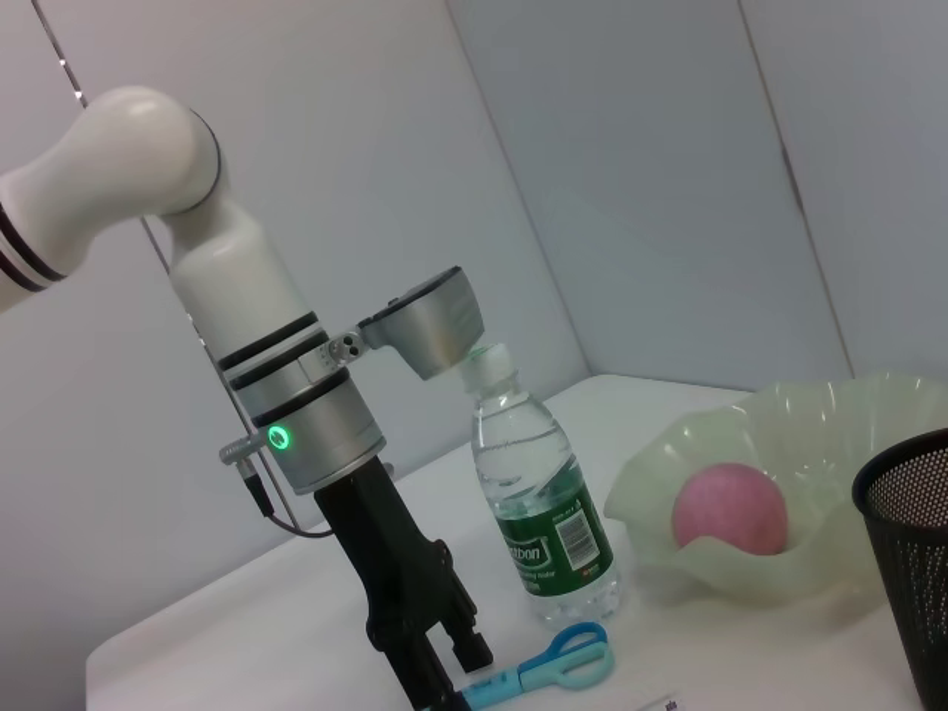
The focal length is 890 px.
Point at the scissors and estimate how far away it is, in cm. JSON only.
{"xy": [551, 667], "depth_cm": 50.5}
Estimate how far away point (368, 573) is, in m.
0.48
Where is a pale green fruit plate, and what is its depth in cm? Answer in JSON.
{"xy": [810, 436], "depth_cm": 60.8}
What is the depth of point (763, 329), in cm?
74.5
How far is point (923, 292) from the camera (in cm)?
58.8
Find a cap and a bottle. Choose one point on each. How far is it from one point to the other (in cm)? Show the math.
Cap: pixel (489, 363), depth ~ 51.5 cm
Bottle: pixel (525, 459), depth ~ 52.1 cm
Difference across the image ~ 6.0 cm
Depth difference = 52.1 - 51.5 = 0.6 cm
Total distance = sqrt(difference across the image**2 + depth difference**2) = sqrt(6.0**2 + 0.6**2) = 6.0 cm
